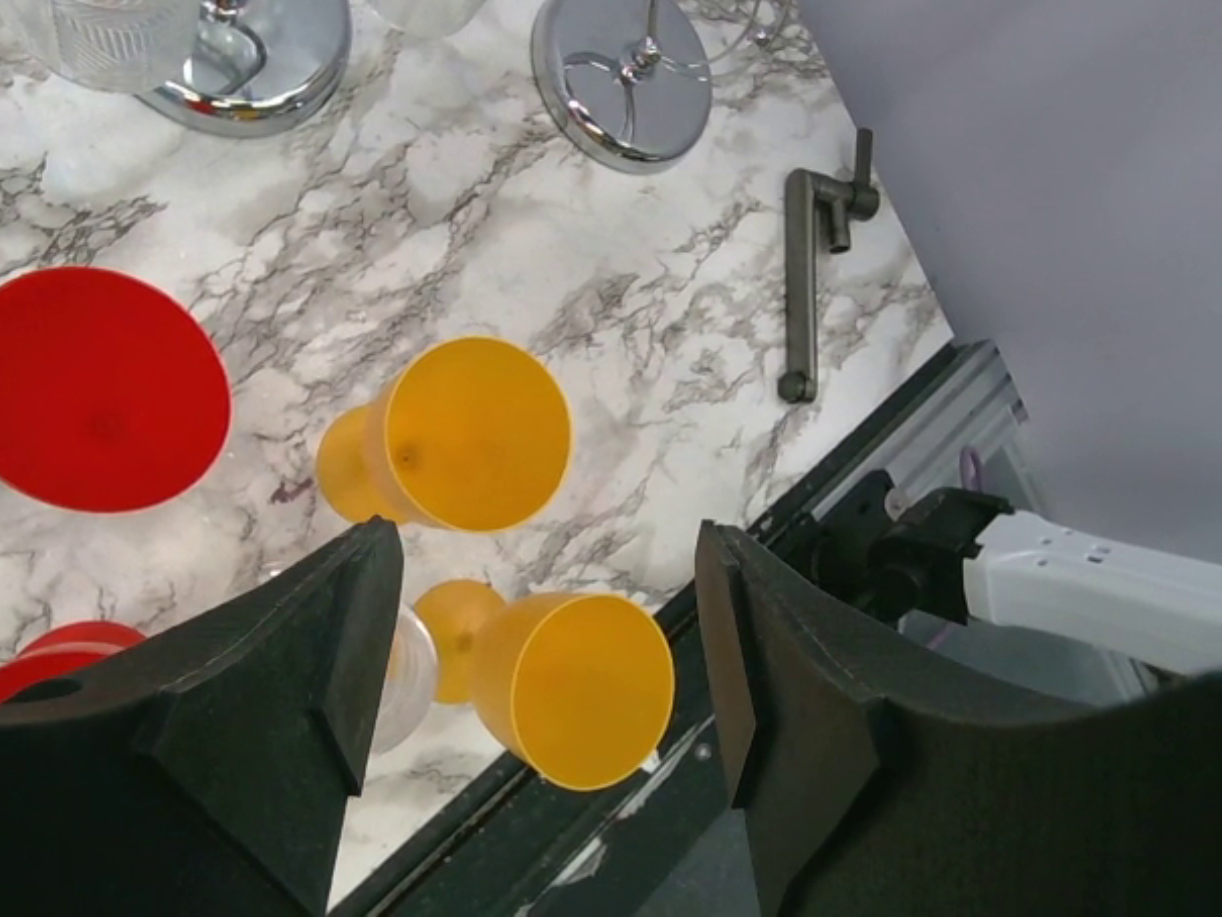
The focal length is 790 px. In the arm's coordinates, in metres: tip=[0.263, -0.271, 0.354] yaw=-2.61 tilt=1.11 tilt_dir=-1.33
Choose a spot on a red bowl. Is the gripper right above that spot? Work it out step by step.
Red bowl: pixel (83, 382)
Spot straight below the gripper: (271, 559)
Error right in the picture: about -0.089 m
Error up in the picture: about 0.064 m
Picture right, in the arm's axes = (cos(yaw), sin(yaw)) = (cos(-2.61), sin(-2.61)) = (-0.862, -0.507)
Picture up, in the arm's axes = (-sin(yaw), cos(yaw)) = (0.507, -0.862)
Move = error right * picture right + error up * picture up = -0.089 * (-0.862, -0.507) + 0.064 * (0.507, -0.862) = (0.109, -0.010) m
New position = tip + move = (0.263, -0.271) + (0.109, -0.010) = (0.372, -0.281) m
Distance to move = sqrt(0.109^2 + (-0.010)^2) = 0.109 m
Lined up (within 0.02 m)? 0.109 >= 0.02, so no
